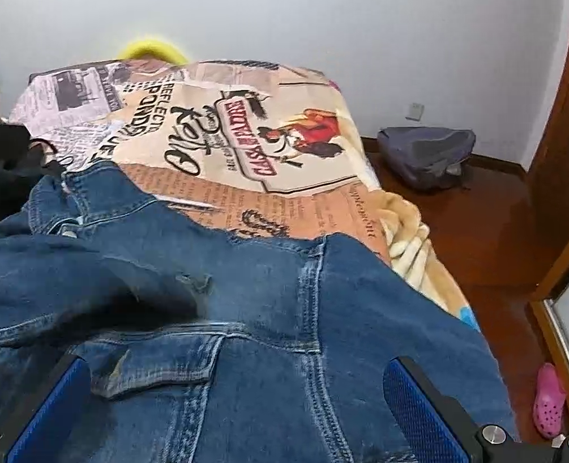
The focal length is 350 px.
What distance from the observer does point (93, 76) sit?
0.67 metres

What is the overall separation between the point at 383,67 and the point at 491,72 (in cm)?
62.9

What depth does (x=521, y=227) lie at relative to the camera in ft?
4.75

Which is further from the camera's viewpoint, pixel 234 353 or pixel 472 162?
pixel 472 162

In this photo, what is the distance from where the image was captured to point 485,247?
4.200 feet

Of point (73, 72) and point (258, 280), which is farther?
point (73, 72)

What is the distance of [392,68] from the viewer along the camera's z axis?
1.46 m

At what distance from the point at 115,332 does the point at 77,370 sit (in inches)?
6.80

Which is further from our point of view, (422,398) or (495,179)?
(495,179)

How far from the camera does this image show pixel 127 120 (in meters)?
0.62

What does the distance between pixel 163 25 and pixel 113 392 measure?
4.895ft

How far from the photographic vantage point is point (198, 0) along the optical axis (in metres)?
1.19

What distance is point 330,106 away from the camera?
0.73m

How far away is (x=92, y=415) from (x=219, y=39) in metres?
1.49

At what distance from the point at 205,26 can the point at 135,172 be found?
1.17 metres

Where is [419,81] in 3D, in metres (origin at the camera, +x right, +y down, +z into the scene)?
(0.672, -0.729, 1.508)

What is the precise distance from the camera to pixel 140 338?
228 mm

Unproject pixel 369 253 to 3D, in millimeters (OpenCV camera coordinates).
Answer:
(75, 18, 302)

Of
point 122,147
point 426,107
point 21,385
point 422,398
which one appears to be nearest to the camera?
point 422,398

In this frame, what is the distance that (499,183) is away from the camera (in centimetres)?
173.7

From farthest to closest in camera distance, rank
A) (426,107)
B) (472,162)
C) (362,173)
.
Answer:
1. (472,162)
2. (426,107)
3. (362,173)

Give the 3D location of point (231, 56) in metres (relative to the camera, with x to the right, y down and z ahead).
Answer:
(-0.207, -0.766, 1.381)

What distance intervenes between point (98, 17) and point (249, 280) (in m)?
1.51
